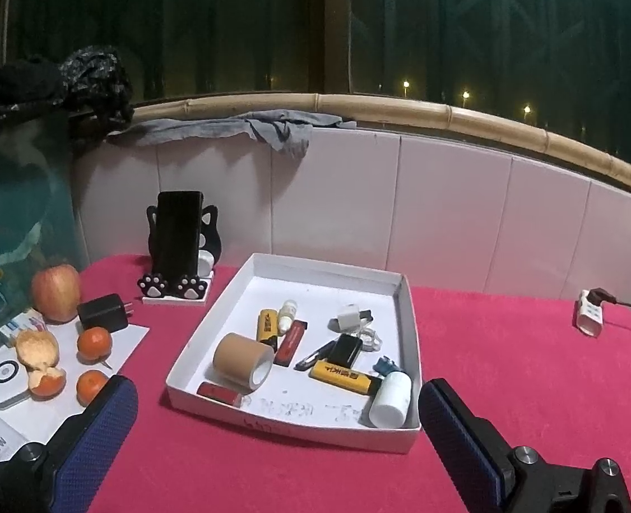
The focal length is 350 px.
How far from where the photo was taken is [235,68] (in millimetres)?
636

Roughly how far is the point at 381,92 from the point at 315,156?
26.9cm

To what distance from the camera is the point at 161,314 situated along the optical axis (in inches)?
17.89

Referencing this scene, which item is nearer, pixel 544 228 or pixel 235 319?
pixel 235 319

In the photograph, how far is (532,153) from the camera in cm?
52.6

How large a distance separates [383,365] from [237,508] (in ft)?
0.758

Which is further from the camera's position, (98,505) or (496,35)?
(496,35)

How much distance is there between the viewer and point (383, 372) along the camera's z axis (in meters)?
0.385

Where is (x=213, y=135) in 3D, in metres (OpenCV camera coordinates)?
(-0.155, -0.192, 0.503)

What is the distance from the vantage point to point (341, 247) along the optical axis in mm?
576

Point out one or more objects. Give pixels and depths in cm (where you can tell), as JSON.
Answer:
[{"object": "apple", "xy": [55, 292], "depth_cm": 37.7}, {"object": "white power strip", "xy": [590, 312]}, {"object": "white bottle", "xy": [390, 398], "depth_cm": 30.9}, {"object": "white plug", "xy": [348, 317], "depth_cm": 44.5}, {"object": "black charger", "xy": [104, 313], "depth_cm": 38.9}, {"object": "white shallow tray", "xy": [407, 314], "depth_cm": 46.7}]

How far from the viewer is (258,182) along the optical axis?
53.9 centimetres

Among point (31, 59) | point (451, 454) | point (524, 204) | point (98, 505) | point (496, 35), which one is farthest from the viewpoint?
point (496, 35)

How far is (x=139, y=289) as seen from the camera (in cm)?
50.4

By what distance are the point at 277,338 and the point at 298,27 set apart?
0.578 meters

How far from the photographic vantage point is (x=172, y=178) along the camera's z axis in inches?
21.24

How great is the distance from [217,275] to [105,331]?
0.776ft

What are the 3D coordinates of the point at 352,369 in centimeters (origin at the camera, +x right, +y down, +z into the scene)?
(4.6, 13.2, 39.4)
